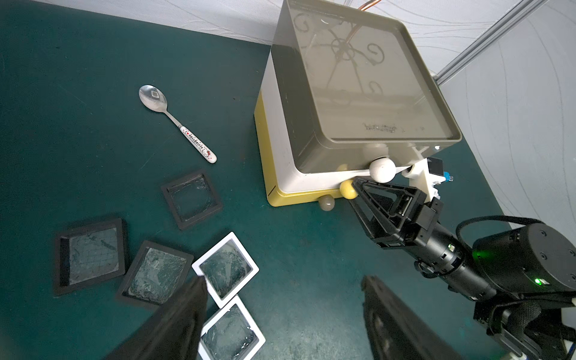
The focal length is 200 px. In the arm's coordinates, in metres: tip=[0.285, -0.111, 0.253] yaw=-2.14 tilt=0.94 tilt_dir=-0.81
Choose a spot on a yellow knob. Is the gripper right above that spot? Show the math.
Yellow knob: at (346, 188)
Going straight down, the gripper lands at: (234, 279)
Offset right in the picture ≈ 0.135 m
Offset up in the picture ≈ 0.111 m
Picture right, in the arm's axes = (cos(yaw), sin(yaw)) = (cos(-2.14), sin(-2.14)) = (-0.539, -0.842)
Picture up, in the arm's axes = (-sin(yaw), cos(yaw)) = (0.842, -0.539)
Move = offset right × picture right + offset up × picture up = 0.135 × (-0.539, -0.842) + 0.111 × (0.842, -0.539) = (0.021, -0.173) m
New position = tip + move = (0.285, -0.111) + (0.021, -0.173) = (0.306, -0.284) m
Distance to move = √(0.021² + (-0.173)²) = 0.174 m
Lined up (within 0.02 m)? 0.174 ≥ 0.02, so no
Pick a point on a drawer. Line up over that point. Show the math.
Drawer: at (358, 78)
Going straight down, the gripper lands at: (234, 279)
Offset right in the picture ≈ 0.096 m
Offset up in the picture ≈ 0.193 m
Picture right, in the arm's axes = (cos(yaw), sin(yaw)) = (cos(-2.14), sin(-2.14)) = (-0.539, -0.842)
Picture up, in the arm's axes = (-sin(yaw), cos(yaw)) = (0.842, -0.539)
Move = offset right × picture right + offset up × picture up = 0.096 × (-0.539, -0.842) + 0.193 × (0.842, -0.539) = (0.111, -0.185) m
New position = tip + move = (0.285, -0.111) + (0.111, -0.185) = (0.396, -0.296) m
Distance to move = √(0.111² + (-0.185)²) = 0.216 m
Lined up before moving (within 0.02 m)? 0.216 ≥ 0.02, so no
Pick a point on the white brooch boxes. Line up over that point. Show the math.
White brooch boxes: at (226, 270)
Going straight down, the gripper lands at: (234, 279)
Offset right in the picture ≈ -0.013 m
Offset up in the picture ≈ 0.012 m
Picture right, in the arm's axes = (cos(yaw), sin(yaw)) = (cos(-2.14), sin(-2.14)) = (-0.539, -0.842)
Picture up, in the arm's axes = (-sin(yaw), cos(yaw)) = (0.842, -0.539)
Move = offset right × picture right + offset up × picture up = -0.013 × (-0.539, -0.842) + 0.012 × (0.842, -0.539) = (0.017, 0.004) m
New position = tip + move = (0.285, -0.111) + (0.017, 0.004) = (0.302, -0.107) m
Distance to move = √(0.017² + 0.004²) = 0.017 m
Lined up before moving (within 0.02 m)? 0.017 < 0.02, so yes
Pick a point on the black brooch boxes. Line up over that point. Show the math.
Black brooch boxes: at (89, 255)
Going straight down, the gripper lands at: (234, 279)
Offset right in the picture ≈ -0.188 m
Offset up in the picture ≈ 0.026 m
Picture right, in the arm's axes = (cos(yaw), sin(yaw)) = (cos(-2.14), sin(-2.14)) = (-0.539, -0.842)
Picture up, in the arm's axes = (-sin(yaw), cos(yaw)) = (0.842, -0.539)
Move = offset right × picture right + offset up × picture up = -0.188 × (-0.539, -0.842) + 0.026 × (0.842, -0.539) = (0.123, 0.144) m
New position = tip + move = (0.285, -0.111) + (0.123, 0.144) = (0.408, 0.033) m
Distance to move = √(0.123² + 0.144²) = 0.189 m
Lined up before moving (within 0.02 m)? 0.189 ≥ 0.02, so no
